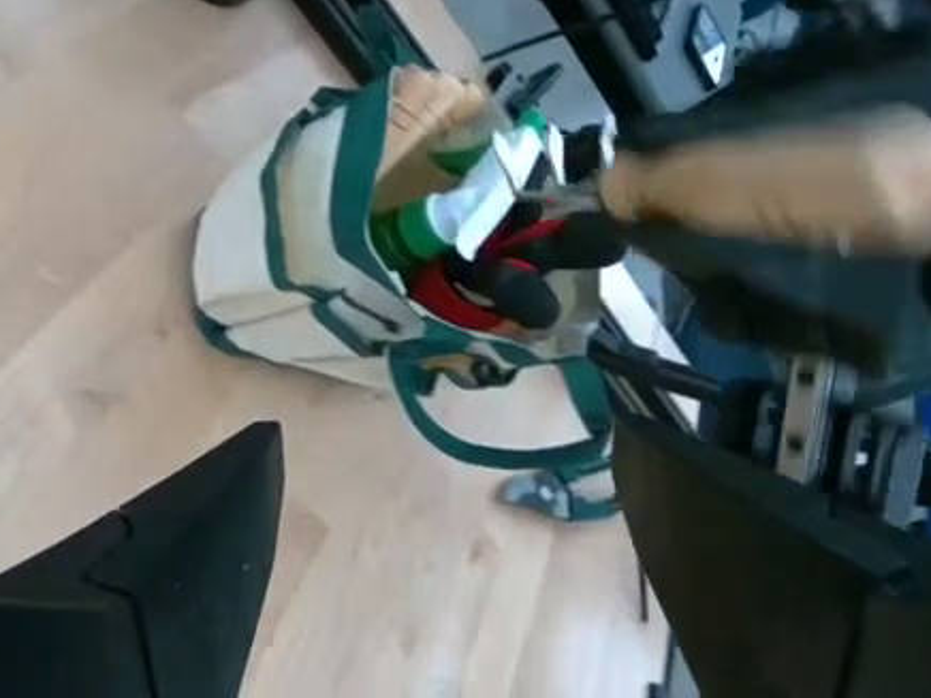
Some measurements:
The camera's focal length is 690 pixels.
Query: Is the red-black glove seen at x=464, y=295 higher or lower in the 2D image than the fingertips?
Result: higher
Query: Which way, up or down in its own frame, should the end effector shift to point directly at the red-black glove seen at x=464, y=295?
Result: down
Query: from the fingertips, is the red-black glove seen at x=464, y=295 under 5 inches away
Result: no
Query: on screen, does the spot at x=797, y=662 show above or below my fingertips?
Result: below
